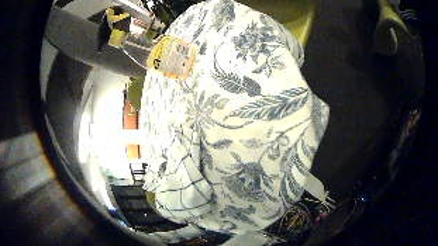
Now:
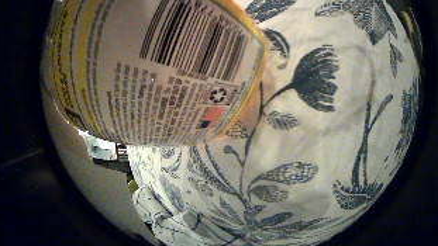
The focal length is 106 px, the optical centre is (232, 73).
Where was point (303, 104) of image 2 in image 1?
[200, 55]
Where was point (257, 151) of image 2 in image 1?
[193, 71]
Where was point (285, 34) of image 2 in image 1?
[199, 41]
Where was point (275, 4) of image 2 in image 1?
[199, 32]
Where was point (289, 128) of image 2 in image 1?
[198, 62]
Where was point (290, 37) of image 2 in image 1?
[200, 41]
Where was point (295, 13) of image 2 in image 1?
[202, 33]
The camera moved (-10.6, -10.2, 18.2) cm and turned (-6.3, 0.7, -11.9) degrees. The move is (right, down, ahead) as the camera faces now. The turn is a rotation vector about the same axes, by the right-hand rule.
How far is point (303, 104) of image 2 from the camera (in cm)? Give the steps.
In image 1: (200, 55)
Lens distortion: too large to triangulate
Depth by eye ~ 5.3 cm
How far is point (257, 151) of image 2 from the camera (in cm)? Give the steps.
In image 1: (193, 71)
Lens distortion: too large to triangulate
Depth by eye ~ 5.8 cm
